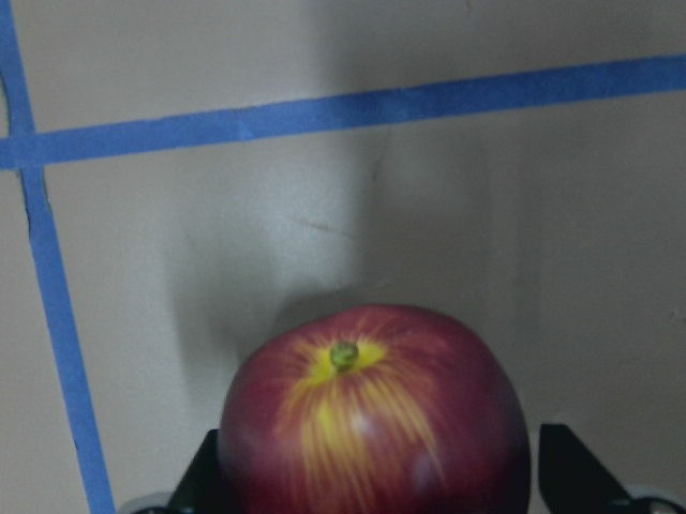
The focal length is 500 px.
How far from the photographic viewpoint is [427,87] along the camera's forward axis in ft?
0.480

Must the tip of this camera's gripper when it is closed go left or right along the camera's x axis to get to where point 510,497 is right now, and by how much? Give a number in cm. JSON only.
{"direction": "right", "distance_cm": 2.8}

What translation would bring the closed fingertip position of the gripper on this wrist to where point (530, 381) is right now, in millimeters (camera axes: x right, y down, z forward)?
(47, -18, 1)

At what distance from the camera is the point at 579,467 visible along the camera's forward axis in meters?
0.120

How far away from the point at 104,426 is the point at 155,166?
0.092m

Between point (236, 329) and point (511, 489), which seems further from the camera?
point (236, 329)

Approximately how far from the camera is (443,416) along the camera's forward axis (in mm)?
118

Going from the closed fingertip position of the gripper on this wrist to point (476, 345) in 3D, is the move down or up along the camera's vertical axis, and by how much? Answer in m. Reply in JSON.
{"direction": "up", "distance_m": 0.034}

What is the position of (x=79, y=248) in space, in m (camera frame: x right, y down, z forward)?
(-0.086, -0.003, 0.161)

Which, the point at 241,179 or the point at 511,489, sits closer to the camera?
the point at 511,489

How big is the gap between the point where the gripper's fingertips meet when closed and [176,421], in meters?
0.071

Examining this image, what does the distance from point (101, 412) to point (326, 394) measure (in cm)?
9.6

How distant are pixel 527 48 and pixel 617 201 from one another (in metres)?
0.053

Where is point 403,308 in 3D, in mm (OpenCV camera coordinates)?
(17, 14, 144)

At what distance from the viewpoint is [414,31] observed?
144 millimetres

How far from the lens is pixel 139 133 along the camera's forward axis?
154 mm

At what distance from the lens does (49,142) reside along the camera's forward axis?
0.156m

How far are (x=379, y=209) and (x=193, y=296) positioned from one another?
0.067m

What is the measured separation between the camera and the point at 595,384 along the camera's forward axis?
0.160 m

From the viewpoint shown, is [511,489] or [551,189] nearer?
[511,489]

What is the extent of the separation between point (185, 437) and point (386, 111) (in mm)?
127

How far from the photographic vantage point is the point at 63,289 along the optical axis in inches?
6.45

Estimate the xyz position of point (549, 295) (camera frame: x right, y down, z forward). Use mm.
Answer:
(64, 11, 156)

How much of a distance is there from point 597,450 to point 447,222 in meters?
0.092

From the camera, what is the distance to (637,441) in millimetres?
162
